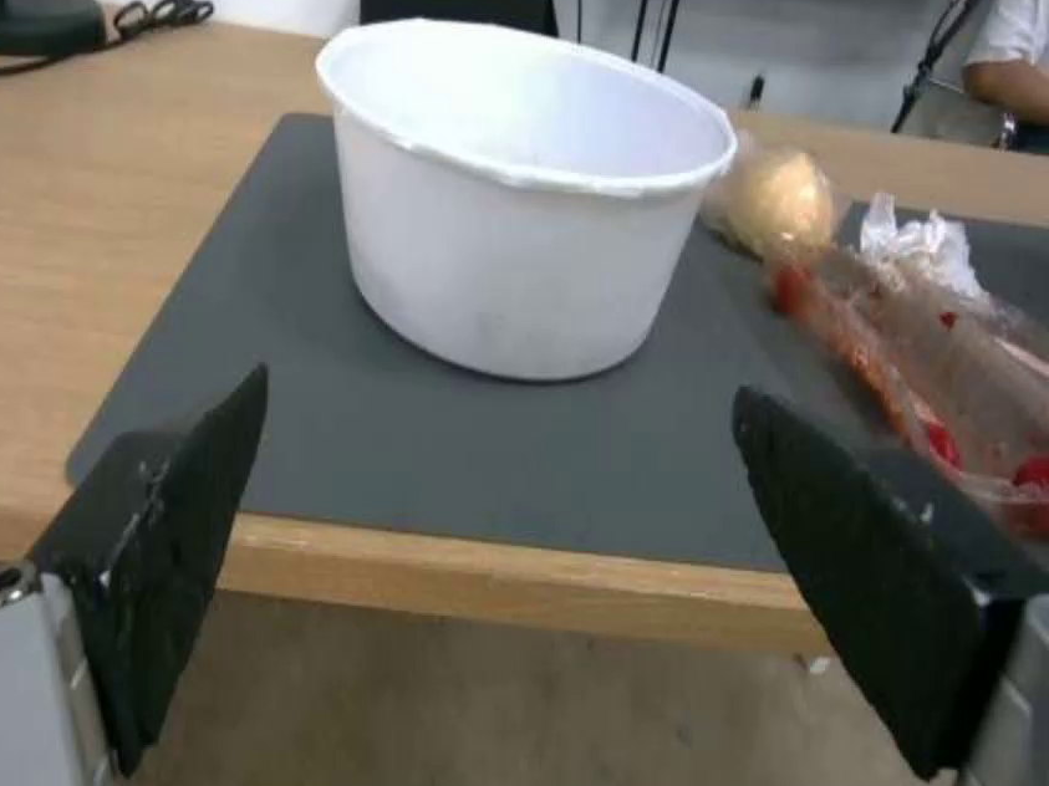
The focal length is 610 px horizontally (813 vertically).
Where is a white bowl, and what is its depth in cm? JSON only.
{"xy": [508, 219], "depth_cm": 26.8}
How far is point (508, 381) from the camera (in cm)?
31.7
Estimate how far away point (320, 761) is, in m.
0.975
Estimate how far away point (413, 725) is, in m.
1.026
